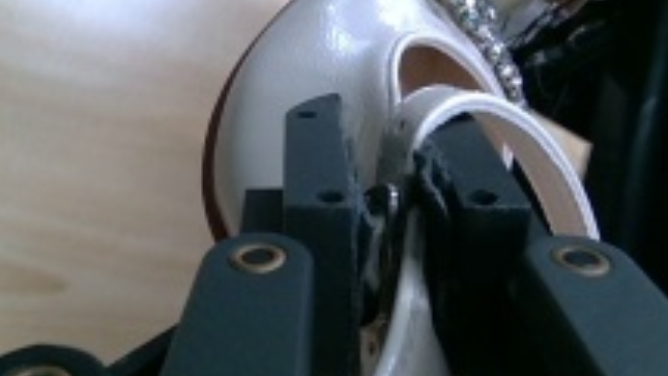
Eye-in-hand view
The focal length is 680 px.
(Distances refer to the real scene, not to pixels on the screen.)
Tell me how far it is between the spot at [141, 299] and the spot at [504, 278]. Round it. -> 17 cm
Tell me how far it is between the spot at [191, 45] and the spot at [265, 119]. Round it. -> 17 cm
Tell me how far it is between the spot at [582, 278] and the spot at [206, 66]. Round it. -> 24 cm
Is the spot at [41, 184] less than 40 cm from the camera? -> yep
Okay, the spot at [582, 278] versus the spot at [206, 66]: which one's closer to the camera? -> the spot at [582, 278]
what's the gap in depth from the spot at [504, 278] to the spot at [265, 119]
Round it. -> 5 cm
